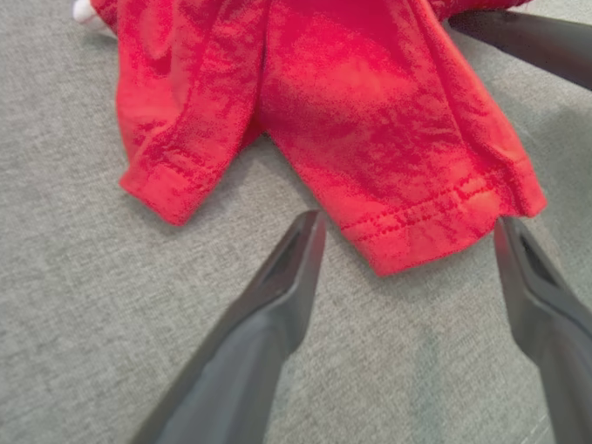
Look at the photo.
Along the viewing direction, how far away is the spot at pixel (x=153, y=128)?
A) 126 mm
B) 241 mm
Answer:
A
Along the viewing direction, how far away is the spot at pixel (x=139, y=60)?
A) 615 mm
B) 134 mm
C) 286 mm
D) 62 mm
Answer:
B
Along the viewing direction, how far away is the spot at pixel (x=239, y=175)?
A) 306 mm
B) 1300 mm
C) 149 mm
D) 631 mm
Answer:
C
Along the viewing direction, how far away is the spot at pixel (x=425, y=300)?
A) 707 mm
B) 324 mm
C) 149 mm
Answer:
C
